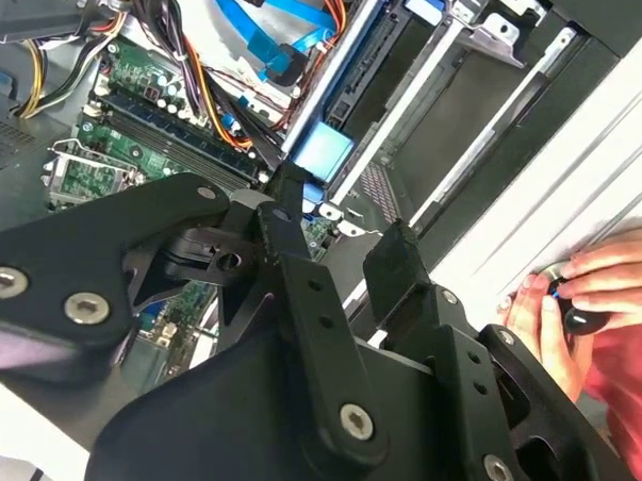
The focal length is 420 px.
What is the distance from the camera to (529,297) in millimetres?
436

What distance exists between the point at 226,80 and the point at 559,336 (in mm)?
386

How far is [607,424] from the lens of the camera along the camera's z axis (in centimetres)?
66.4

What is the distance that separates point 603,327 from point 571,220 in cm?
11.3

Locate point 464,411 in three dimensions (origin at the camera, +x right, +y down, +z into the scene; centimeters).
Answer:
(2.5, 3.0, 7.5)

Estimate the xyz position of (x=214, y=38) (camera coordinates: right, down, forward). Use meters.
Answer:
(-0.086, -0.163, 0.336)

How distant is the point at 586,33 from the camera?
0.589 feet

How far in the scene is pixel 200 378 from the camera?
6.6 cm

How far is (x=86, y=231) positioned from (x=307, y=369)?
47mm

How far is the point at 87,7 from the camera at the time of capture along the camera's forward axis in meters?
0.249

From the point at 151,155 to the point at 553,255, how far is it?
0.410m

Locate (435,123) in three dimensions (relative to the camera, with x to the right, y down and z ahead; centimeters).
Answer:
(8.8, -8.9, 32.3)

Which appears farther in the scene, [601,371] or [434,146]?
[601,371]

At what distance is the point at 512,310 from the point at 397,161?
21.4cm

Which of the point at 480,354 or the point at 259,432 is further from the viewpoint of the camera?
the point at 480,354

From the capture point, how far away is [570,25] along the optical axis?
0.589 feet

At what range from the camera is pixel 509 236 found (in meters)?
0.432

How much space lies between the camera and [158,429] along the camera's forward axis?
0.056 m

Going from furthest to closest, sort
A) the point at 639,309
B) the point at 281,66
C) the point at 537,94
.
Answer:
the point at 639,309 → the point at 537,94 → the point at 281,66

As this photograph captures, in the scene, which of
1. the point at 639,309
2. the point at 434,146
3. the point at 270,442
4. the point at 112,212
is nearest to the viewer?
the point at 270,442

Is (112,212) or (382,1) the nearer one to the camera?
(112,212)

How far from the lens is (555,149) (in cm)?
38.4
